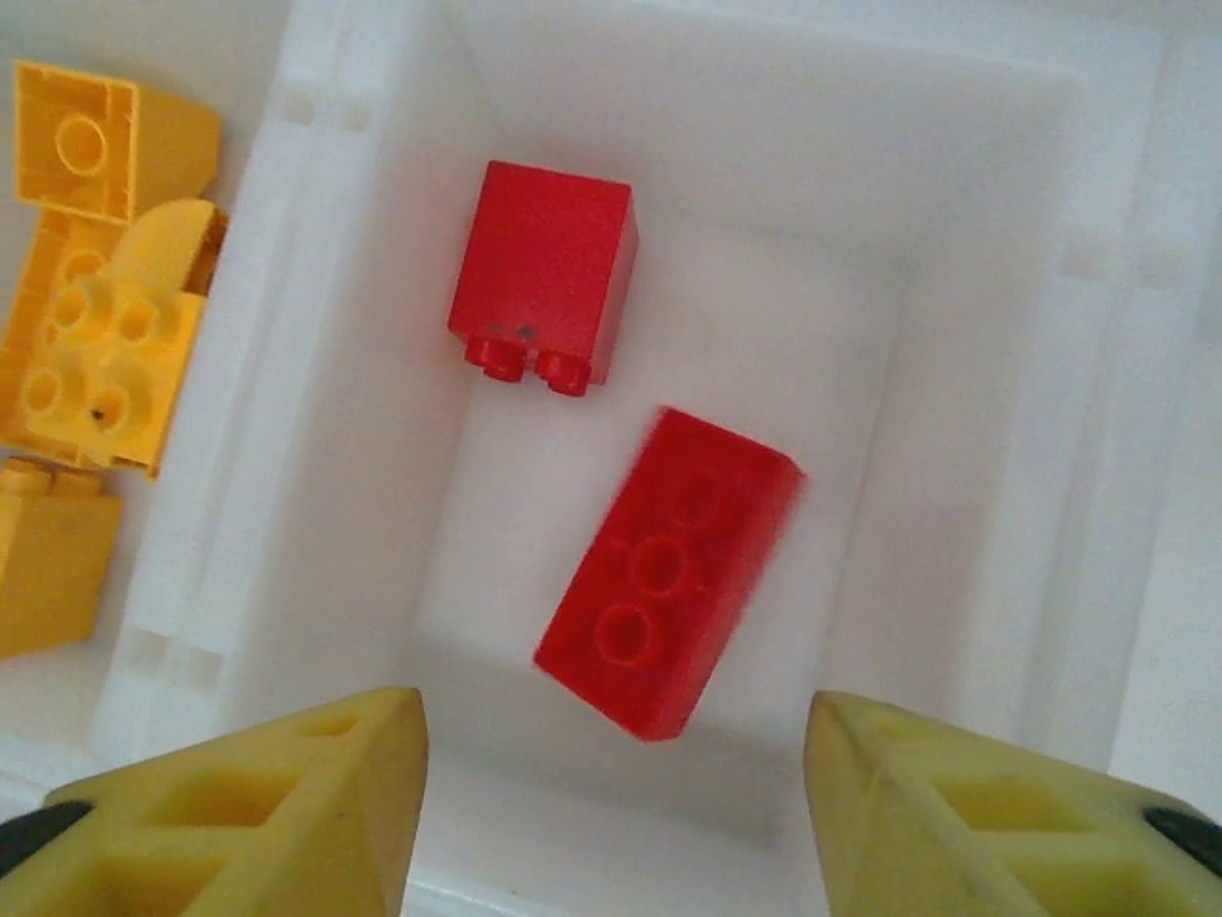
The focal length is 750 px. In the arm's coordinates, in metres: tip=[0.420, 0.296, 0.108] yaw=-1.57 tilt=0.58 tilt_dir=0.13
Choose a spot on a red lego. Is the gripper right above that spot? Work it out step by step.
Red lego: pixel (659, 591)
Going straight down, the gripper lands at: (636, 666)
Offset right in the image ≈ 0.005 m
Offset up in the image ≈ 0.014 m
Image right, in the arm's axes = (cos(yaw), sin(yaw)) = (cos(-1.57), sin(-1.57)) = (0.001, -1.000)
Image up, in the arm's axes = (-sin(yaw), cos(yaw)) = (1.000, 0.001)
Move = offset right × image right + offset up × image up = 0.005 × (0.001, -1.000) + 0.014 × (1.000, 0.001) = (0.014, -0.005) m
New position = tip + move = (0.420, 0.296) + (0.014, -0.005) = (0.434, 0.291) m
Length of the move = √(0.014² + (-0.005)²) = 0.015 m
Lined up (within 0.02 m)? 0.015 < 0.02, so yes
